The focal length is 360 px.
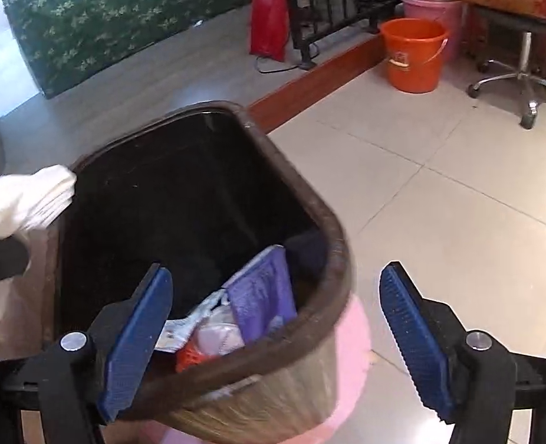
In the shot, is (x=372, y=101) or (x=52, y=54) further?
(x=52, y=54)

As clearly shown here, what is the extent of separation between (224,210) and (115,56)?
2091 millimetres

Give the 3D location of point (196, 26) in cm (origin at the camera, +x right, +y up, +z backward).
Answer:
(-53.9, 132.9, -221.1)

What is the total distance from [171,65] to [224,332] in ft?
5.692

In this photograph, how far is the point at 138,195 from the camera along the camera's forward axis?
40.8cm

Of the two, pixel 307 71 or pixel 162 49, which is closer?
pixel 307 71

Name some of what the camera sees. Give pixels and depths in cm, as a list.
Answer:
- orange bucket [411, 52]: 124.8 cm
- purple packet [265, 291]: 37.9 cm
- tiled floor [512, 221]: 87.0 cm
- pink tub [438, 11]: 130.8 cm

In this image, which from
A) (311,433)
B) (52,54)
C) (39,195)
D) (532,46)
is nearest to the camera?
(39,195)

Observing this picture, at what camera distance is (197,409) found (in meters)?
0.201

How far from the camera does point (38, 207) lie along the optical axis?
12.8cm

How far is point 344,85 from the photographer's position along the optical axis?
1533 mm

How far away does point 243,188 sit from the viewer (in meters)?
0.407

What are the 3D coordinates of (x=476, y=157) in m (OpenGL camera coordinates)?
(0.679, 0.200, -1.067)

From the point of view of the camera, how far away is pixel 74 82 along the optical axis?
1931 millimetres

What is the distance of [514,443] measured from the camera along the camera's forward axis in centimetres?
51.5

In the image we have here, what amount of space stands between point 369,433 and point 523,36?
1457 mm

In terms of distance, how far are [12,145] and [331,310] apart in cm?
206.5

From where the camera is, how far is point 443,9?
1.302 metres
